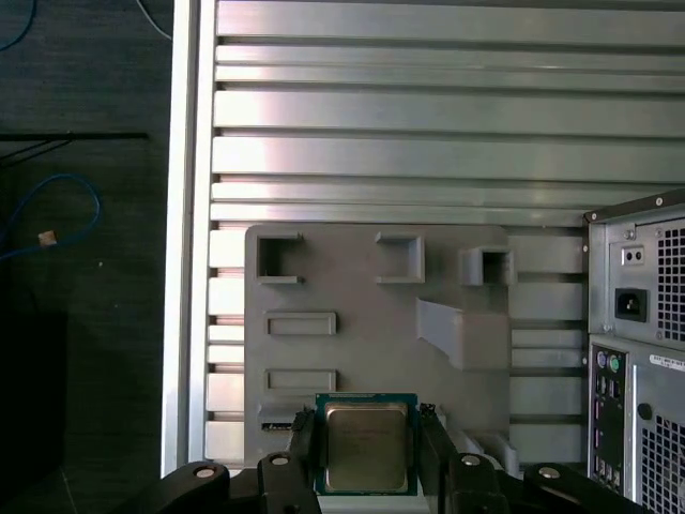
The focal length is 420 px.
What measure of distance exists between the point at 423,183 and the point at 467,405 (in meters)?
0.188

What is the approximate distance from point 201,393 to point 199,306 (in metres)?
0.072

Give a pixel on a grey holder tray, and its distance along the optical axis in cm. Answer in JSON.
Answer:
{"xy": [353, 278], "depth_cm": 34.9}

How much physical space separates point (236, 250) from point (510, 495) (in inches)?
11.48

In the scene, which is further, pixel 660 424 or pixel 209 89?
pixel 209 89

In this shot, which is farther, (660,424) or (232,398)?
(232,398)

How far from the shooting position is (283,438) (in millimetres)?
343

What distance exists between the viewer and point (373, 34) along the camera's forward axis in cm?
36.3

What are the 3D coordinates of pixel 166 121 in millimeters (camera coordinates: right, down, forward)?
(-514, -410, 1225)

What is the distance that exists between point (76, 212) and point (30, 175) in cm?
17.7

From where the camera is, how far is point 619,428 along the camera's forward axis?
1.010 feet

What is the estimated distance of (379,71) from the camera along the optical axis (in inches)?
14.27

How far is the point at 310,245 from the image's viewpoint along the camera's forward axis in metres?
0.350

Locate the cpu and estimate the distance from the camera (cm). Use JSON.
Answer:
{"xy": [366, 443], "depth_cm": 14.9}

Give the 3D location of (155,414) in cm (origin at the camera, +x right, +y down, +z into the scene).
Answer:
(-52.8, 43.1, 118.5)

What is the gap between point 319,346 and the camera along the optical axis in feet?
1.137

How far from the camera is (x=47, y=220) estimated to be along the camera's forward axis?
3.986ft

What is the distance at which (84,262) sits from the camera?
3.964 ft

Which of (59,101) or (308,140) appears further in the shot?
(59,101)
